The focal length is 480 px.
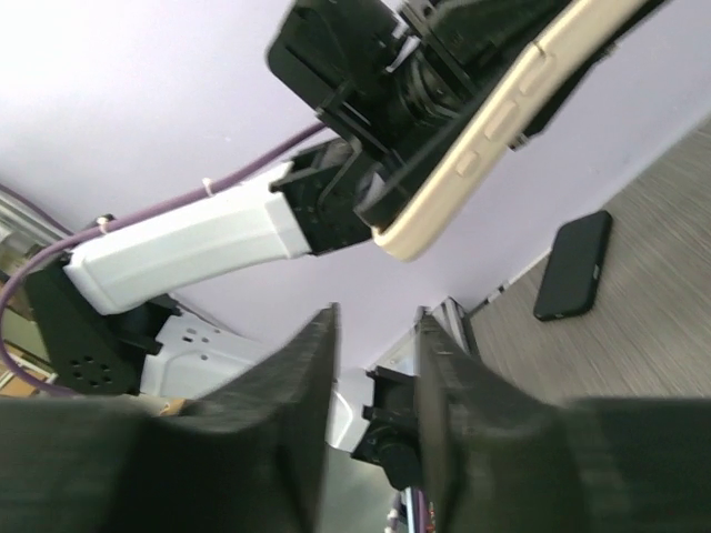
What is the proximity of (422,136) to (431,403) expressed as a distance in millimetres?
210

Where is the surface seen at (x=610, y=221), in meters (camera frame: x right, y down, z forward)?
(0.311, -0.055, 0.566)

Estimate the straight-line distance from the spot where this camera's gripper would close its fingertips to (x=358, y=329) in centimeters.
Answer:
64.4

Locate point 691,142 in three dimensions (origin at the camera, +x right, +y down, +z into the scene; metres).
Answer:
(0.399, -0.147, 0.542)

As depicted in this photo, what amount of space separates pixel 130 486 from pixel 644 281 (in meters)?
0.538

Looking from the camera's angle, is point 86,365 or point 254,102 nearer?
point 86,365

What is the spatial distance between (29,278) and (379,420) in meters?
0.291

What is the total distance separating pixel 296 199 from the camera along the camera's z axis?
1.033 ft

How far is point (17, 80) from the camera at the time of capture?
0.632 meters

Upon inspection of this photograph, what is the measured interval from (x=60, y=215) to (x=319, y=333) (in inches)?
28.95

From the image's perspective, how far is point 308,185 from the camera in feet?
1.011

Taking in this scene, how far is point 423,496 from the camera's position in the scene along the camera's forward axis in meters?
0.534

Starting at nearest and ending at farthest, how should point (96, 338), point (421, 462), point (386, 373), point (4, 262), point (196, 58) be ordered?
point (96, 338) → point (421, 462) → point (386, 373) → point (196, 58) → point (4, 262)

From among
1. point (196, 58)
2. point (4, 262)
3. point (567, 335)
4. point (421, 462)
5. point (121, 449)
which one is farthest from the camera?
point (4, 262)

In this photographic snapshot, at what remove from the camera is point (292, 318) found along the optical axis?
2.570 feet

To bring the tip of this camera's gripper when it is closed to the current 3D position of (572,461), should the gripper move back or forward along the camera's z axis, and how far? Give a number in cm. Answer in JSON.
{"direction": "back", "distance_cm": 11.5}

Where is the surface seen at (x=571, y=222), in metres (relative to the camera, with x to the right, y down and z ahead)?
(0.286, -0.058, 0.616)

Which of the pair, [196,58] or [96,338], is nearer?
[96,338]

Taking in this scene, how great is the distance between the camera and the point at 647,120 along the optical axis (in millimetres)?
608

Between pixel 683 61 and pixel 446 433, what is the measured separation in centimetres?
69.6

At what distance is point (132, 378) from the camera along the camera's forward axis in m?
0.392

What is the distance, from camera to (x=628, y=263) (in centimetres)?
50.6

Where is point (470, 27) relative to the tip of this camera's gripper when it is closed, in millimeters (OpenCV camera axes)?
(37, -107, 27)

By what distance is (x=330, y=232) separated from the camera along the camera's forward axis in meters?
0.321

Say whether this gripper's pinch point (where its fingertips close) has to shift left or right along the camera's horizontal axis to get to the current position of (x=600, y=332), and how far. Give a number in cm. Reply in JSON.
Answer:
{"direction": "right", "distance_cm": 24.8}

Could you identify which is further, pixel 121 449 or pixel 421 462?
pixel 421 462

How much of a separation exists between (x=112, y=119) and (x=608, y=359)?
661 mm
